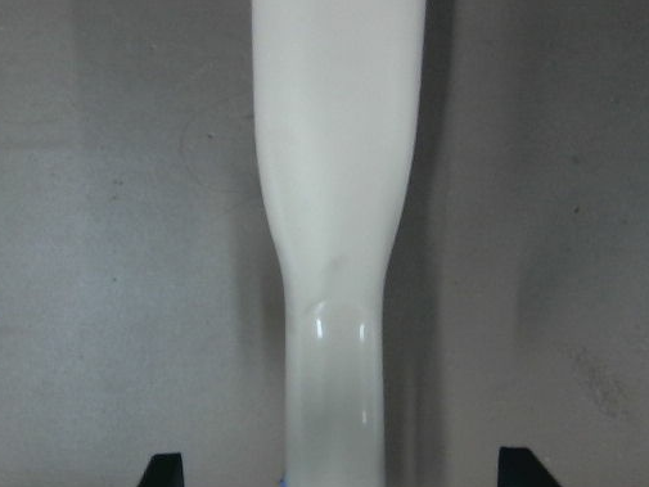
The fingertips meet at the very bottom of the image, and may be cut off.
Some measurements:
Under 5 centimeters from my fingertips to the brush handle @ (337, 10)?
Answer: Nope
